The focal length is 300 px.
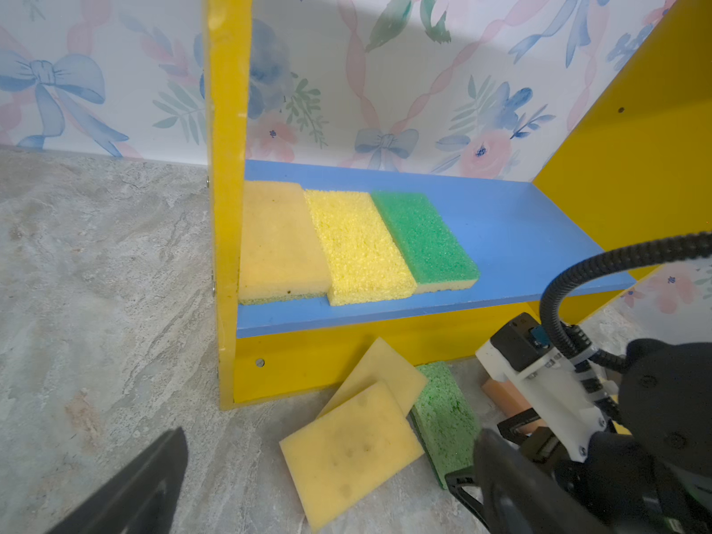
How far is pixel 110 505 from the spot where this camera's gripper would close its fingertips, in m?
0.055

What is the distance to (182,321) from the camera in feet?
1.076

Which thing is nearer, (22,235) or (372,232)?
(372,232)

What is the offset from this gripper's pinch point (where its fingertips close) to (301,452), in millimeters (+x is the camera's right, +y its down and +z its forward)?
(-40, 101, 166)

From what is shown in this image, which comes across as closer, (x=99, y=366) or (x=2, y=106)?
(x=99, y=366)

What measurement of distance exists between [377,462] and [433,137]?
0.613 meters

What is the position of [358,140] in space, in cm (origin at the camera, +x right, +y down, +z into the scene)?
(0.2, -24.2, 62.6)

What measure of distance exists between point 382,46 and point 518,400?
21.39 inches

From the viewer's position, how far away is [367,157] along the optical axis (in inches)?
26.04

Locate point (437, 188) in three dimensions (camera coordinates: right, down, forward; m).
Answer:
(0.105, -0.097, 0.412)

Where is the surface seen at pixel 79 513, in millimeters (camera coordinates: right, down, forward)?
(-57, 48, 56)

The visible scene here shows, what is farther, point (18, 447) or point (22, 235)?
point (22, 235)

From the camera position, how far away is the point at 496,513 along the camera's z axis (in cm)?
8.5

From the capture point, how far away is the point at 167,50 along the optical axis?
42.5 cm

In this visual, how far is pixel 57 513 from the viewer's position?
20.2 centimetres

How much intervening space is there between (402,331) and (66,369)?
371 mm

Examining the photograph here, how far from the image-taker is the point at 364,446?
0.271 meters

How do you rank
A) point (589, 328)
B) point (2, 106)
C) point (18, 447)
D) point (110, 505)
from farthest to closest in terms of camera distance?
point (589, 328), point (2, 106), point (18, 447), point (110, 505)

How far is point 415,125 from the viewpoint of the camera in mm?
646

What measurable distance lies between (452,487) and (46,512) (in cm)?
32.7

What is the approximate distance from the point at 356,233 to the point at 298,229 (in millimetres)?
55

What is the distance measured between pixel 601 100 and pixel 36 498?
0.722m

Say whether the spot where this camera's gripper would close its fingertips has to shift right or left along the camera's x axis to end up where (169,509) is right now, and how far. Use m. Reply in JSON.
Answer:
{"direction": "left", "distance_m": 0.043}

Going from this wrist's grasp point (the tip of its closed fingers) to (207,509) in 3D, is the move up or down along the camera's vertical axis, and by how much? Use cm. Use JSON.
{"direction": "down", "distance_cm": 13.7}

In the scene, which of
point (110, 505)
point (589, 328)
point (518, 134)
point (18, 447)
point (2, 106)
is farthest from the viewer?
point (518, 134)

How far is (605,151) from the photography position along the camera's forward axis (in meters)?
0.438

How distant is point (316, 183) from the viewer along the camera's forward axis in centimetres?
33.3
